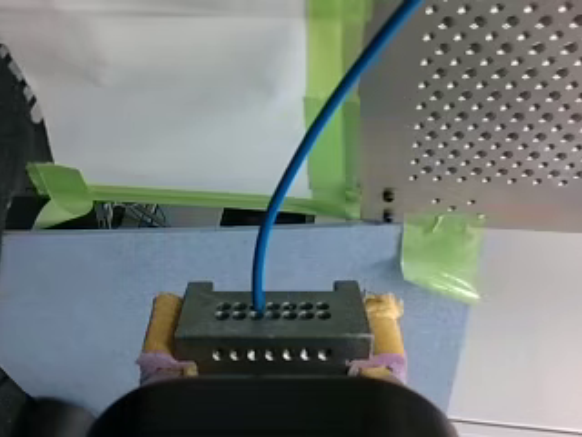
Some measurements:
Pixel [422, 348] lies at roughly 65.4 centimetres from the camera.
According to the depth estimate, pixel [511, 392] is 80.0 centimetres from the camera.
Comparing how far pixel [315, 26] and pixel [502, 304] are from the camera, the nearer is pixel [315, 26].
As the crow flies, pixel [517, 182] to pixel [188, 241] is 31.0 centimetres.
